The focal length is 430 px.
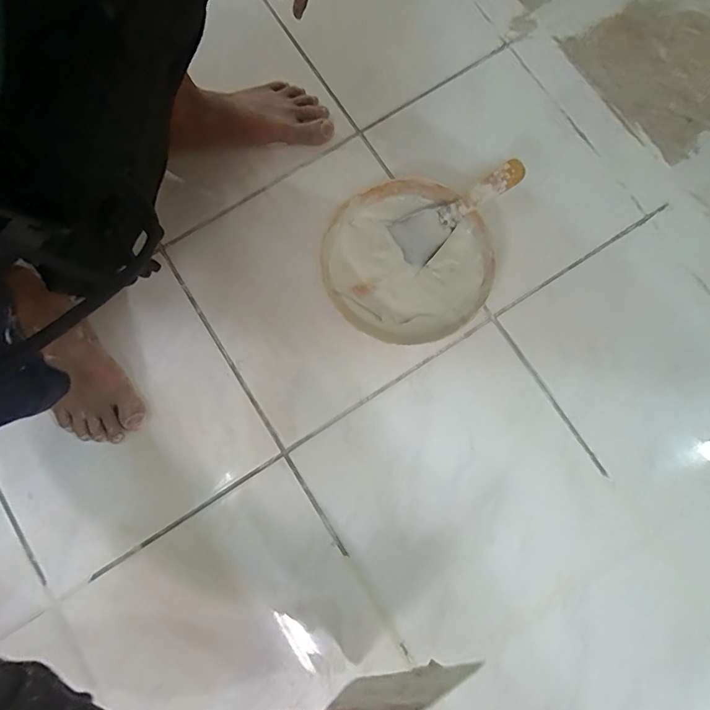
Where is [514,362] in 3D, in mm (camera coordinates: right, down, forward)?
(197, 9, 526)

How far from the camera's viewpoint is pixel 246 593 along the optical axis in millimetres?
480

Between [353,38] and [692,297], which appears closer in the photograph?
[692,297]

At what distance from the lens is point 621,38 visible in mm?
608

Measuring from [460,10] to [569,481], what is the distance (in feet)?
2.146

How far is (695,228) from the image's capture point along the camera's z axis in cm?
54.7

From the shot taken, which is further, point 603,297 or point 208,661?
point 603,297

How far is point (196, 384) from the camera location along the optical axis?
0.516 meters

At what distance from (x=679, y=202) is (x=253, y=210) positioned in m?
0.564

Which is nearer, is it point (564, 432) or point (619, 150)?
point (564, 432)

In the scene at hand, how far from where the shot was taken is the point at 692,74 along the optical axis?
1.950 ft

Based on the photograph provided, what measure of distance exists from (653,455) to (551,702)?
291 mm

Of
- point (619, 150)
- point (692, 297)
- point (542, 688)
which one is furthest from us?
point (619, 150)

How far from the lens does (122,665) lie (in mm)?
468

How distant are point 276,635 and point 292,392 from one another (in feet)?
0.881

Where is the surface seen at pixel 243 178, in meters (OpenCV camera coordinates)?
(-0.147, -0.233, 0.561)

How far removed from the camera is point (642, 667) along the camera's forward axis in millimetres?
457

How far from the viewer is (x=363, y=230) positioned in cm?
55.1

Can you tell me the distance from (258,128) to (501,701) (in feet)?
2.374

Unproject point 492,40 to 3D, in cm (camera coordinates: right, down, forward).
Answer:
(19.7, -44.8, 60.7)

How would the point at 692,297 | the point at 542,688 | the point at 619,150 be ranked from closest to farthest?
the point at 542,688 → the point at 692,297 → the point at 619,150

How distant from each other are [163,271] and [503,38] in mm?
576

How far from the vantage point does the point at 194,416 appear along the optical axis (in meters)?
0.510
